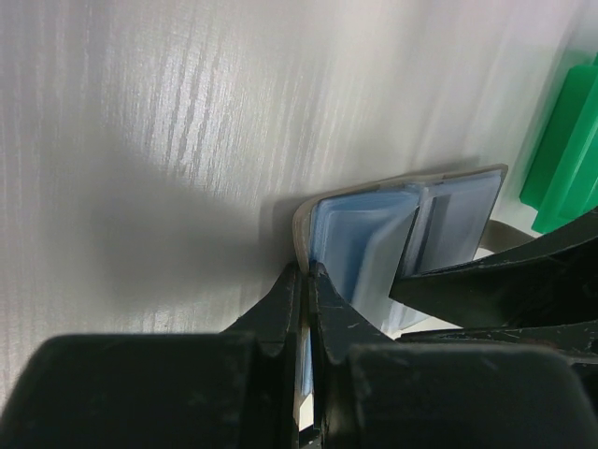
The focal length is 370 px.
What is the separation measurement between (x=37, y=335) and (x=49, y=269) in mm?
19

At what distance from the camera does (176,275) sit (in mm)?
114

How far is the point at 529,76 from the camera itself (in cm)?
21.2

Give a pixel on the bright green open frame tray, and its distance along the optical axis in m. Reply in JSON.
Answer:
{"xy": [561, 140], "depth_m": 0.253}

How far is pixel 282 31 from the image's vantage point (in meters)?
0.102

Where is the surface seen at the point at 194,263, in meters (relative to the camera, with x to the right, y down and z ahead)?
(-0.035, 0.012, 0.116)

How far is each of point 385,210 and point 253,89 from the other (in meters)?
0.080

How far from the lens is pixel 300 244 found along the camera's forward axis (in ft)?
0.444

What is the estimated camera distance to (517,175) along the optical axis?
0.266m

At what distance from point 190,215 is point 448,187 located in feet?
0.424

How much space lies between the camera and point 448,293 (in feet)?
0.615

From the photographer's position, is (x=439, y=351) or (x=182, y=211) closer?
(x=439, y=351)

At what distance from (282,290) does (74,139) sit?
66mm

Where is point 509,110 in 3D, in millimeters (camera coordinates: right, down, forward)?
(122, -68, 214)

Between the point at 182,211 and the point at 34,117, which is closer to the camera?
the point at 34,117

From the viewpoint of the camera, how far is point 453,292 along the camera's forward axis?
187 millimetres

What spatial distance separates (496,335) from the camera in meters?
0.147

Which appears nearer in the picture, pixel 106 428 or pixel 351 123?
pixel 106 428
